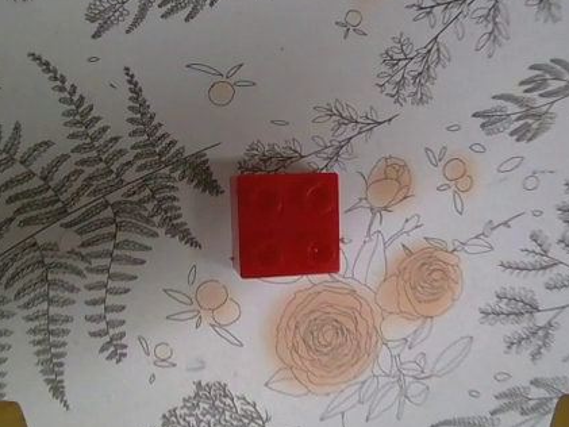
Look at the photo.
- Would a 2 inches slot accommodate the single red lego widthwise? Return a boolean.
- true
